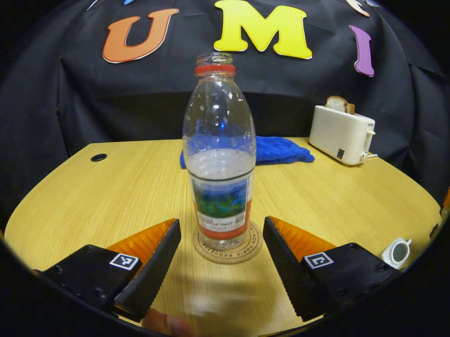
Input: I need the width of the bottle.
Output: About 2.1 inches across.
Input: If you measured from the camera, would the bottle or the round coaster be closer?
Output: The bottle is in front.
